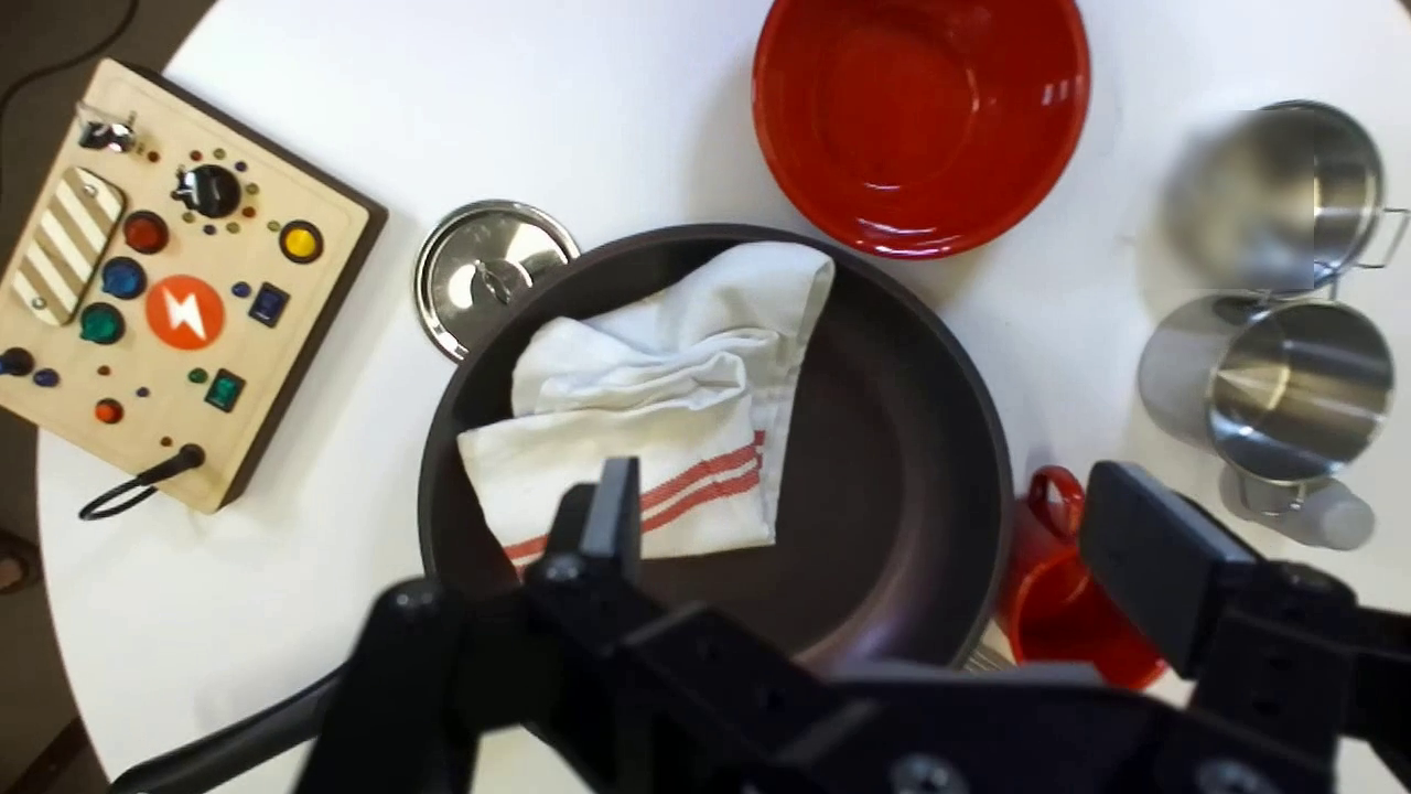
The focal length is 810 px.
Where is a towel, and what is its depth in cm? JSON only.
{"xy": [663, 374], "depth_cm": 39.8}
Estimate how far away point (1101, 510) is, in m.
0.155
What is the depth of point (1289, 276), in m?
0.415
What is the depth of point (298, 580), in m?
0.486
